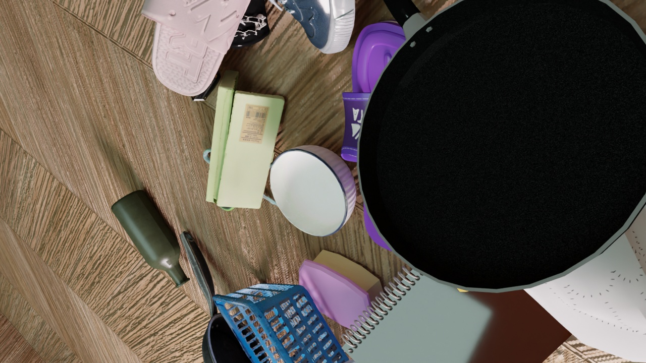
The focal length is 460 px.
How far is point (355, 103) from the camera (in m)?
0.454
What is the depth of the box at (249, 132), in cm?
66.1
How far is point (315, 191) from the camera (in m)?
0.556
